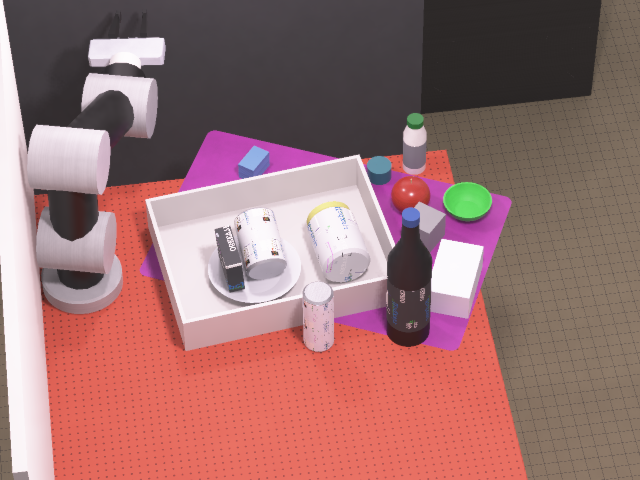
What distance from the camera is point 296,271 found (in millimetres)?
3892

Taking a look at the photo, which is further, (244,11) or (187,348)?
(244,11)

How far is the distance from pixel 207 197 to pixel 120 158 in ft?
1.790

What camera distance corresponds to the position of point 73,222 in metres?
3.737

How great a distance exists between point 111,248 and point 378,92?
83.1cm

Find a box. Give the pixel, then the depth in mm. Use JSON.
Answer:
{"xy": [455, 278], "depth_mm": 3830}

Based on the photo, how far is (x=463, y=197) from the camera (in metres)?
4.023

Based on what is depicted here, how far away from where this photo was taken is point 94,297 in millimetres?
3842

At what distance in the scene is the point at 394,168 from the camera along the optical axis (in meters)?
4.085

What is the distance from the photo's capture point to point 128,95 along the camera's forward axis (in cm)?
391.5

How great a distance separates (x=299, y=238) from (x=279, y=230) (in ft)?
0.136

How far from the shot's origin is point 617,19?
18.218 ft

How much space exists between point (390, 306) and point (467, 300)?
14.8cm

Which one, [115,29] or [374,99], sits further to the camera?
[374,99]

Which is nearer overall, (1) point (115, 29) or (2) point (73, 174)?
(2) point (73, 174)

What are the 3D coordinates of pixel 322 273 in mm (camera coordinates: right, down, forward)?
(4, 60, 3913)

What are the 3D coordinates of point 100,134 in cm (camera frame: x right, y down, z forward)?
(-36.7, -17.6, 366.5)

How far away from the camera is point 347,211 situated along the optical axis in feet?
12.814

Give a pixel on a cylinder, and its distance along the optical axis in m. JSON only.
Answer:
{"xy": [379, 170], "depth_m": 4.041}
